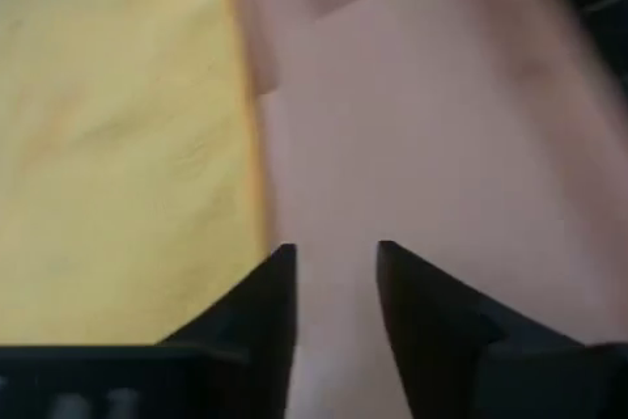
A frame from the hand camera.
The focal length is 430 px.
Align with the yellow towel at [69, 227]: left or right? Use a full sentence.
To grasp the yellow towel at [69, 227], the jaws have to slide left.
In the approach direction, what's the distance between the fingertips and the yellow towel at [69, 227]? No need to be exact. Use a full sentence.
In the gripper's forward direction, the gap from the tips to the yellow towel at [69, 227] measures 3 inches.
